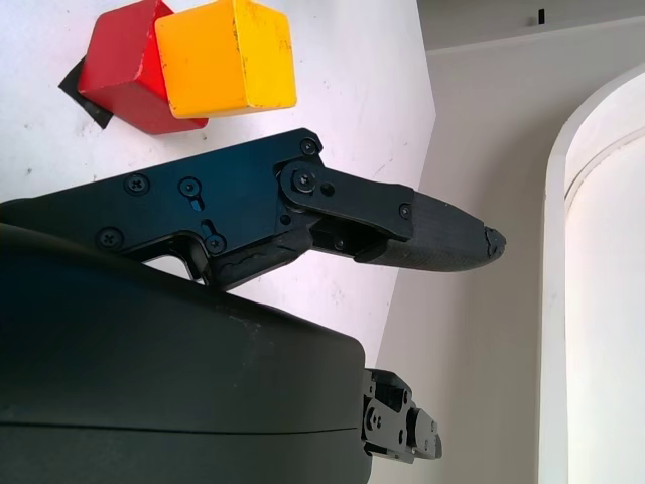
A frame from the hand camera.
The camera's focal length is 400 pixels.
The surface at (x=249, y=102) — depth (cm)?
About 18.2 cm from the camera.

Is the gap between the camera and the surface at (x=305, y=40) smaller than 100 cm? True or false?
True.

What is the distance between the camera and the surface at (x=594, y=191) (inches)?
Its depth is about 38.5 in.

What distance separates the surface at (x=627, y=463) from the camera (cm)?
66.1 cm from the camera.

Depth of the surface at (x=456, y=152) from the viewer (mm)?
Its depth is about 1092 mm.

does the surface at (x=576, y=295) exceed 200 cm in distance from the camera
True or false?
False.

